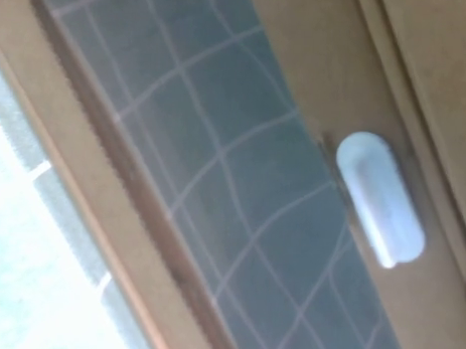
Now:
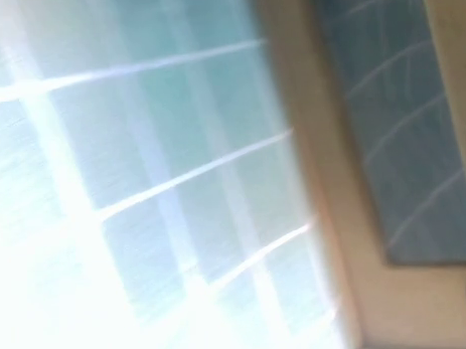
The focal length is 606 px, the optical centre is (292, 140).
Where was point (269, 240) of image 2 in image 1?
out of view
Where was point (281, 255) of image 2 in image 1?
out of view
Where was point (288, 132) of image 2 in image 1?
[116, 274]
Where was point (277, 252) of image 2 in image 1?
out of view
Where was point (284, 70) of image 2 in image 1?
[90, 202]
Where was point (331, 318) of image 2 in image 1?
out of view
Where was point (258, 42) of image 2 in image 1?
[49, 167]
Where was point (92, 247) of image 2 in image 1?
out of view
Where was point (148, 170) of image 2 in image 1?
out of view
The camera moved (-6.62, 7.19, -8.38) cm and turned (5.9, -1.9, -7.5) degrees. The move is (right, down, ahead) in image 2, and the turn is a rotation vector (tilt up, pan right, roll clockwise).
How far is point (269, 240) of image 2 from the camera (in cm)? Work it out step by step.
In image 1: out of view, so can't triangulate
Estimated depth ≈ 29.2 cm
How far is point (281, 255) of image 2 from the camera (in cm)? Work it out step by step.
In image 1: out of view, so can't triangulate
Estimated depth ≈ 29.9 cm
